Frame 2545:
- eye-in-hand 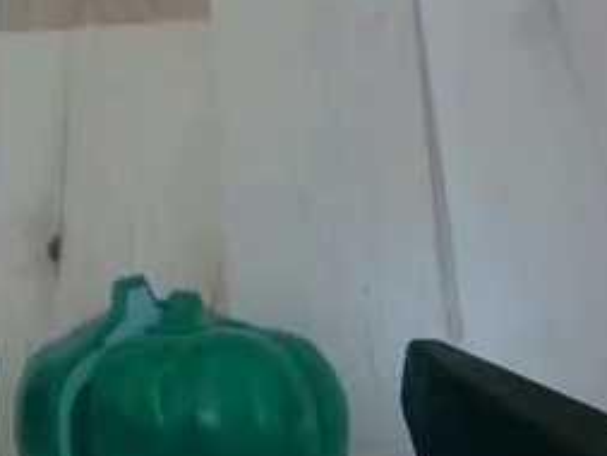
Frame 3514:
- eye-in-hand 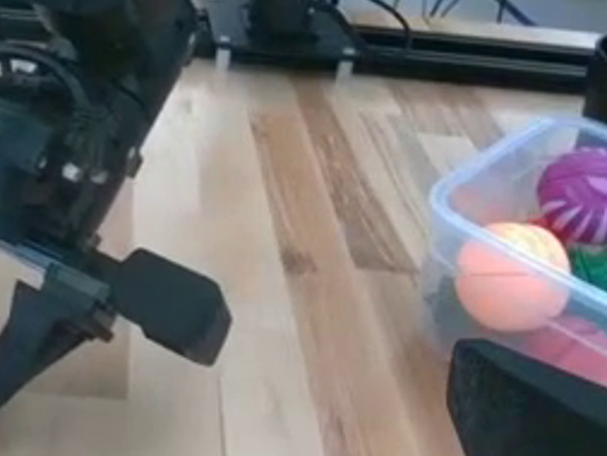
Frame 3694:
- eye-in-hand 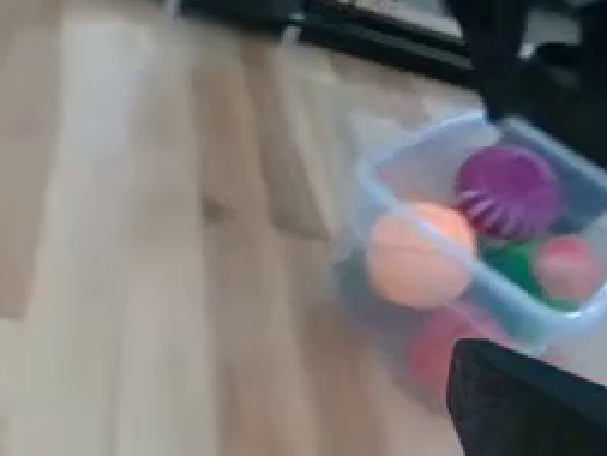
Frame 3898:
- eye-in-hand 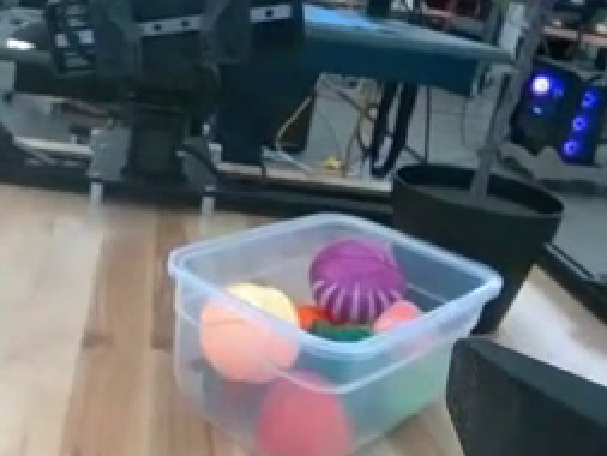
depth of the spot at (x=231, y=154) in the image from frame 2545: 6.2in.
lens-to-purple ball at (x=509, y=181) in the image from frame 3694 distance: 18.0in.
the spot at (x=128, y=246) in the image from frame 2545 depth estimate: 5.9in.
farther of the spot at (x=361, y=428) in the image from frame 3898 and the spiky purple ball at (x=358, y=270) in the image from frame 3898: The spiky purple ball at (x=358, y=270) in the image from frame 3898.
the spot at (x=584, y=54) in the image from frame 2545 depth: 6.8in.
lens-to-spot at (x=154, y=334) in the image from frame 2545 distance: 4.4in.
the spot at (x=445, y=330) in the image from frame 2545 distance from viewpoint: 6.1in.
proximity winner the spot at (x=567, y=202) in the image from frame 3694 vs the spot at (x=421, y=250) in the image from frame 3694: The spot at (x=421, y=250) in the image from frame 3694.
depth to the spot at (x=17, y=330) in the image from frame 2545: 5.6in.
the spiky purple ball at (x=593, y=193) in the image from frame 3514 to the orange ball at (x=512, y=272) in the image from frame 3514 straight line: 4.6in.
